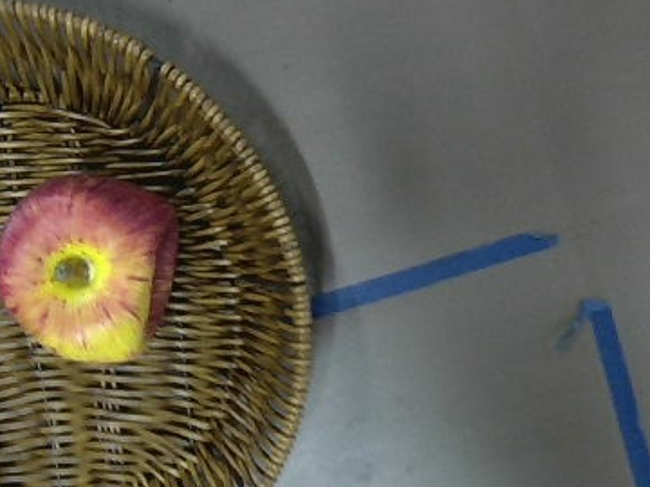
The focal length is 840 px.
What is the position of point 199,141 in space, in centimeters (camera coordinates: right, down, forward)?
(-4.8, -3.9, 32.5)

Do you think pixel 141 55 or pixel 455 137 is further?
pixel 455 137

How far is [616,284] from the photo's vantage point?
0.338m

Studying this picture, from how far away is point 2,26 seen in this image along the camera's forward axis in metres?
0.315

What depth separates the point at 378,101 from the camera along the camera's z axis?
338 mm

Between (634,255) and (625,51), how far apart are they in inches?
3.20

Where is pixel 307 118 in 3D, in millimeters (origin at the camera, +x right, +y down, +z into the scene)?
(-7, -50, 341)

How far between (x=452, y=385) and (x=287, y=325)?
76 millimetres

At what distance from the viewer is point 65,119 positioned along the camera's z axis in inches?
13.42

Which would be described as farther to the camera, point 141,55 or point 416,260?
point 416,260

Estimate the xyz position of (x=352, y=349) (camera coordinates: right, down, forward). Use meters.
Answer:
(0.012, 0.044, 0.349)

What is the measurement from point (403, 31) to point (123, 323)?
0.156 meters

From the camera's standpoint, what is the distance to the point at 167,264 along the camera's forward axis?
12.11 inches

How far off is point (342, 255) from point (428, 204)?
0.041m

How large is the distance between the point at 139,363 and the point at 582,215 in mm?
192

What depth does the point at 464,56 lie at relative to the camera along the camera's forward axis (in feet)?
1.096

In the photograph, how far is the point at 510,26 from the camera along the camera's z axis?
1.088ft

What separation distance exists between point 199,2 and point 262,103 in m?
0.046

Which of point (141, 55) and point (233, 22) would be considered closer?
point (141, 55)

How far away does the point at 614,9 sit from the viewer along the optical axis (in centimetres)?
32.8

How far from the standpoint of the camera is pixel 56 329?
0.966 ft
